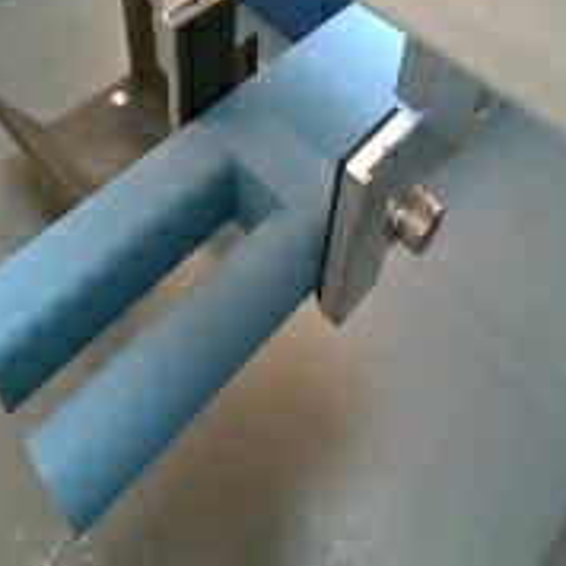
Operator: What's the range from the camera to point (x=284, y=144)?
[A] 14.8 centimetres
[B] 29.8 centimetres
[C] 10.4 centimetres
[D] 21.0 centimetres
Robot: [A] 14.8 centimetres
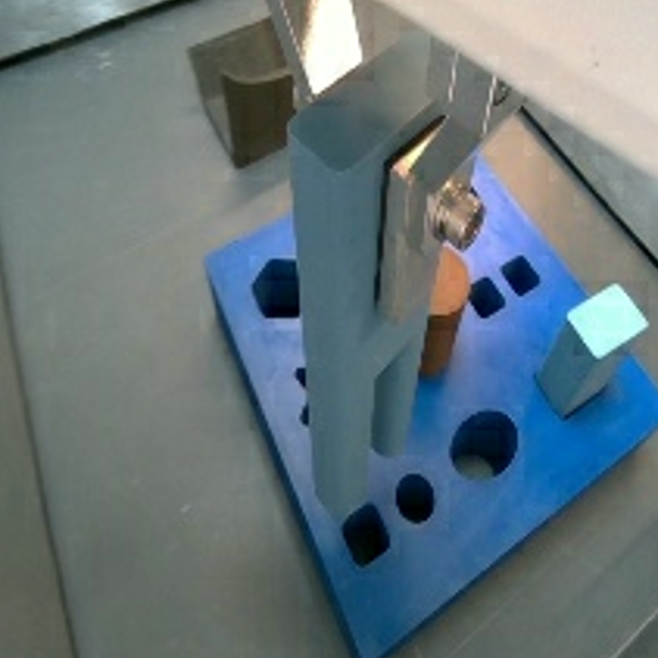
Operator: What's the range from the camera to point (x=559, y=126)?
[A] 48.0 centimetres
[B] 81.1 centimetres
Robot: [A] 48.0 centimetres
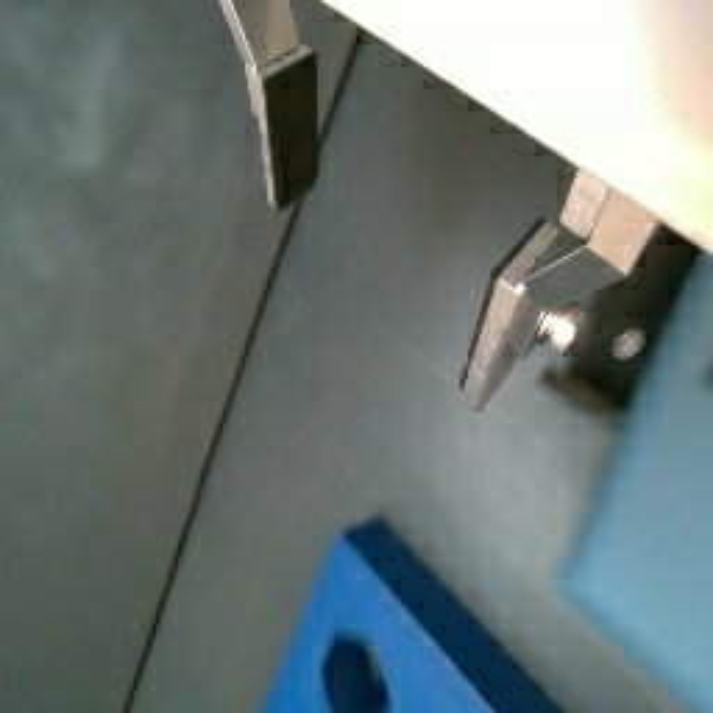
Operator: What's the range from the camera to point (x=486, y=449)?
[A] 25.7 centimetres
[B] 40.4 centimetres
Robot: [A] 25.7 centimetres
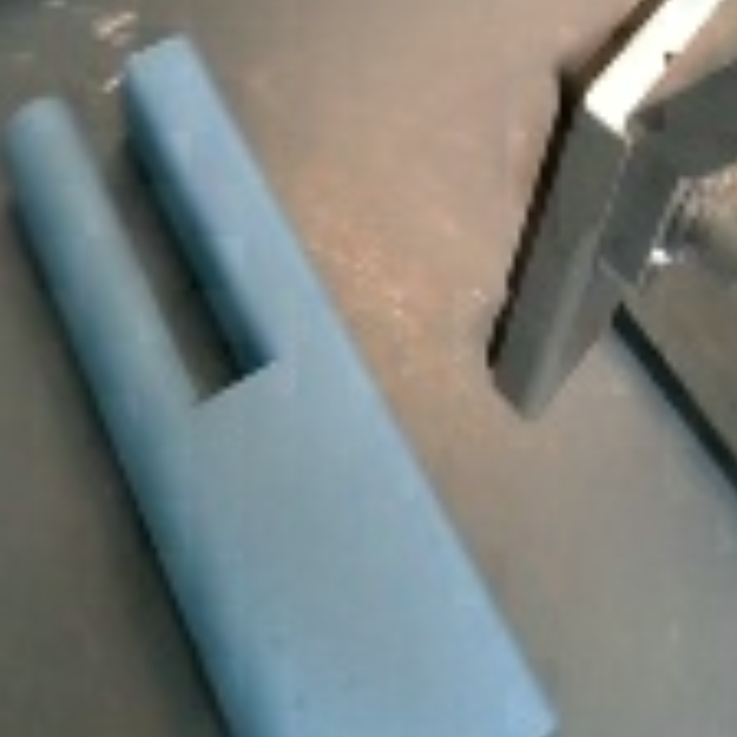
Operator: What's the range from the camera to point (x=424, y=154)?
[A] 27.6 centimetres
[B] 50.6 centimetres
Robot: [A] 27.6 centimetres
